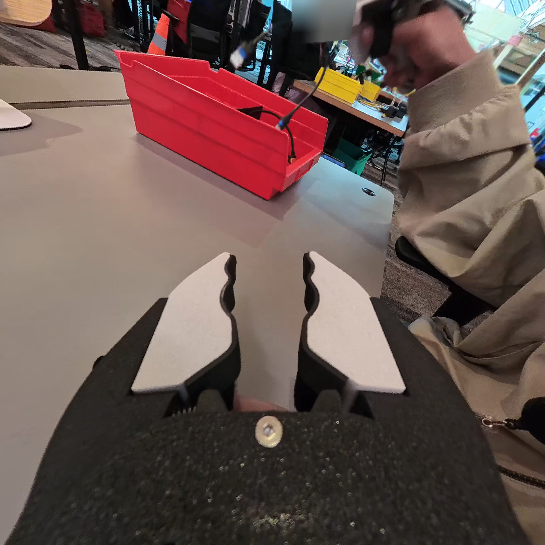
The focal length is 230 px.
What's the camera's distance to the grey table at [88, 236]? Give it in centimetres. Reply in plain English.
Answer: It's roughly 22.4 cm from the lens.
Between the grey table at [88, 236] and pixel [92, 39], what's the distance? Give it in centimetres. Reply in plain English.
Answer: My estimate is 500.4 cm.
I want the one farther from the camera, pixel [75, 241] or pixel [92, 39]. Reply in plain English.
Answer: That's pixel [92, 39].
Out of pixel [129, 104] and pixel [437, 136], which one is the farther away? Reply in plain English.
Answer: Pixel [129, 104] lies farther out.
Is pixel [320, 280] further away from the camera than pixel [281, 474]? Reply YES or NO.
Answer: YES
